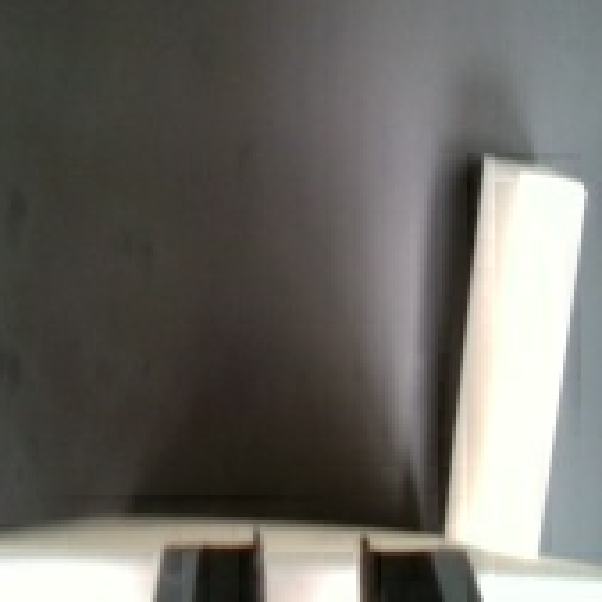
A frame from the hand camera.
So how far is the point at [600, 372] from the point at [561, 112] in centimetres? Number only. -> 6.0
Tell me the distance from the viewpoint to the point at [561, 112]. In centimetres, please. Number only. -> 20.7
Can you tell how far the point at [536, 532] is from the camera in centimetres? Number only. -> 19.9
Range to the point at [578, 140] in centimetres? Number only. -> 20.9
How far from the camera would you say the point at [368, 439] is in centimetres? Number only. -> 21.9
